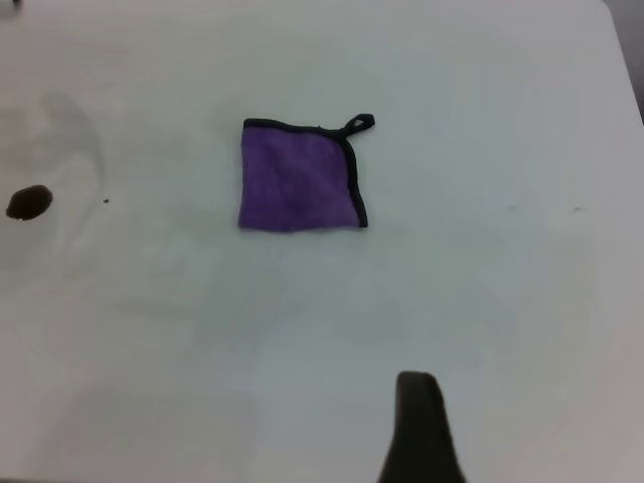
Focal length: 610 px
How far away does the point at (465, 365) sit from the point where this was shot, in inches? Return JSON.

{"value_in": 19.2}

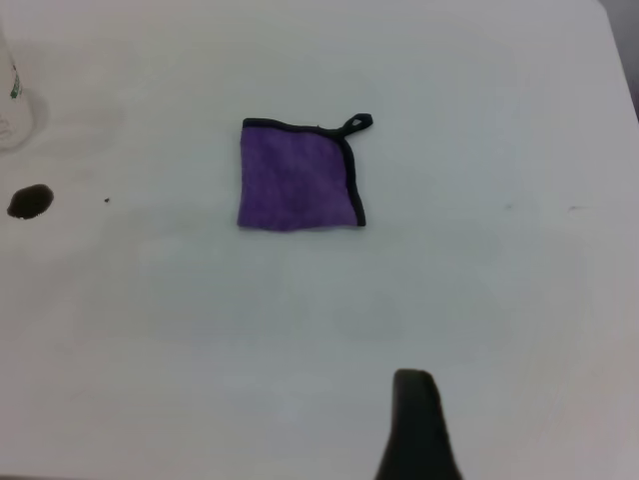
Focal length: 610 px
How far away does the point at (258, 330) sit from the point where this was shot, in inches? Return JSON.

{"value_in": 19.7}

